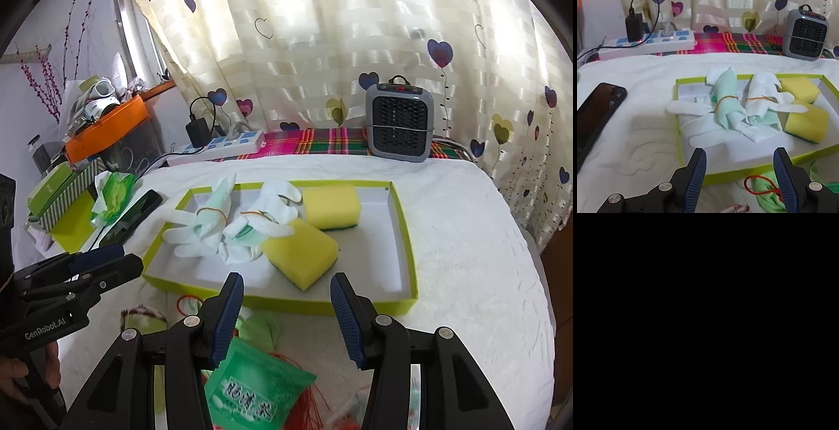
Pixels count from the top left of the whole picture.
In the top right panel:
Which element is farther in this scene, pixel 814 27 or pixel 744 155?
pixel 814 27

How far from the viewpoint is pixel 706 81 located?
26.7cm

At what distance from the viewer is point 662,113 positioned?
0.256 m

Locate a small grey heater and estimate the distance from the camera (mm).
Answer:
(806,37), 368 mm

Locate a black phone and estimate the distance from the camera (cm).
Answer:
(589, 123), 22.1 cm

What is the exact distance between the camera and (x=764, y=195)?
165mm

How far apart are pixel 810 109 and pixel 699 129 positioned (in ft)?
0.516

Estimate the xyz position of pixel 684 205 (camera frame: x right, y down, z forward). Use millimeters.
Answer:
(-12, 44, 71)

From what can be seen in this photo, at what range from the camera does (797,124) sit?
8.26 inches

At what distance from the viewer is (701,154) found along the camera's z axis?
11.1cm

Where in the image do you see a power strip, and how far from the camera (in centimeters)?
[647,45], 39.1 centimeters

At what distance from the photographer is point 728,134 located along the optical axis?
0.227 m

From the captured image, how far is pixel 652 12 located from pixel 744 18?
0.868 ft

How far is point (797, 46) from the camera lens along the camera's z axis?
15.32 inches

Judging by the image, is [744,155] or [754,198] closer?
[754,198]

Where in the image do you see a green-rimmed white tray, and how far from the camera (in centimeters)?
(716,159), 20.3 centimeters

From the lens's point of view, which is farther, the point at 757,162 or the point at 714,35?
the point at 714,35

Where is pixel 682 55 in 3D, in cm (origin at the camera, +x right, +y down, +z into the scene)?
(-6.0, -11.2, 38.2)

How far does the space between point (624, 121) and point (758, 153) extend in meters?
0.191

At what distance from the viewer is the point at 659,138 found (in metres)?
0.226

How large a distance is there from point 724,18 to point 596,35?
1.329ft
